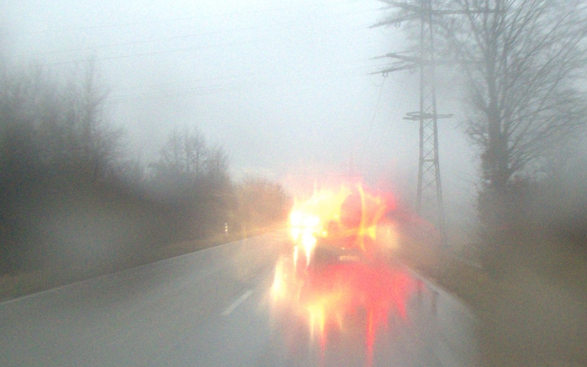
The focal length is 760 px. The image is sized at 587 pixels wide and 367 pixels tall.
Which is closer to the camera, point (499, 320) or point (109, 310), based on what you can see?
point (499, 320)

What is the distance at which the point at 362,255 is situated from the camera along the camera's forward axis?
1745 cm

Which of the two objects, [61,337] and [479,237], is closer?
[61,337]

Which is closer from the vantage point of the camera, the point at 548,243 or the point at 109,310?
the point at 109,310

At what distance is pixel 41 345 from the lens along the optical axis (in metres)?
9.30

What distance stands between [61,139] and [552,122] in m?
17.6

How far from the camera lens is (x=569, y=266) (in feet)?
52.4

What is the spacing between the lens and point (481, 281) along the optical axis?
54.9 ft

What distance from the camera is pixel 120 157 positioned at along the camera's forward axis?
1322 inches

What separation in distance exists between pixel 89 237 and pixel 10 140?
8736 mm

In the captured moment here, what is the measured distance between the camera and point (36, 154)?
2610cm

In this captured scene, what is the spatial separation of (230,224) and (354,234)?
2799 centimetres

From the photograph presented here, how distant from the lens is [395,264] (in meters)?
17.3

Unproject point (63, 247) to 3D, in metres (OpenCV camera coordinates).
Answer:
(-7.92, 2.12, 27.05)

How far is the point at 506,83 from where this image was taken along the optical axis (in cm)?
2531

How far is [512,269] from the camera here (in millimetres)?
19906

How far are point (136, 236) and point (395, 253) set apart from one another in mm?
22630

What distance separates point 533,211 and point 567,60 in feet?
24.5

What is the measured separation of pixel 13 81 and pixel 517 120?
21.0 metres

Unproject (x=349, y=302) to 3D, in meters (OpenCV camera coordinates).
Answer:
(1.29, 2.61, 17.39)

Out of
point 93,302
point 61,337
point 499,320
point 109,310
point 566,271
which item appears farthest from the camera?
point 566,271

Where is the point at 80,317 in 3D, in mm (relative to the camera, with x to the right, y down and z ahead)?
(-3078, 1866, 11314)

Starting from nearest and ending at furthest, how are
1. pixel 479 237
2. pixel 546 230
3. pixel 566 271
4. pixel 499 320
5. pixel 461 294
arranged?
pixel 499 320 → pixel 461 294 → pixel 566 271 → pixel 546 230 → pixel 479 237
